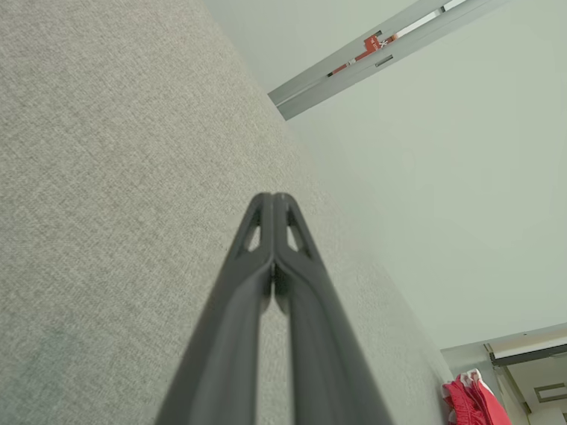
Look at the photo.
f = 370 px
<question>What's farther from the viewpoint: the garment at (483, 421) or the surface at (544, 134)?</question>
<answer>surface at (544, 134)</answer>
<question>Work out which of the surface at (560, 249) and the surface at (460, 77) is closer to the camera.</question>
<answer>surface at (460, 77)</answer>
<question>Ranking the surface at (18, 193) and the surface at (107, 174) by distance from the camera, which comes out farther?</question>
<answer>surface at (107, 174)</answer>
